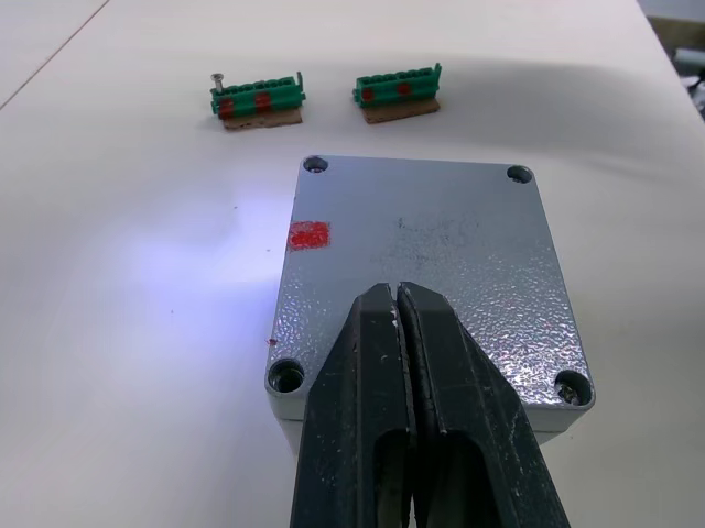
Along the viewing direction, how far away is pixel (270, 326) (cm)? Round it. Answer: 14 centimetres from the camera.
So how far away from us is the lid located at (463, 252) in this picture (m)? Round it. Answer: 0.11 metres from the camera.
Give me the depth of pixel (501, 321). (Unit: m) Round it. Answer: Around 0.10 metres.
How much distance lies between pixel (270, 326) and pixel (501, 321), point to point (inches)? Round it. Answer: Around 3 inches, point to point.
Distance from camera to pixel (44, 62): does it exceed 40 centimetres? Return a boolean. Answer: False
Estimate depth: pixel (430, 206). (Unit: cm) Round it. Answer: 12 centimetres from the camera.
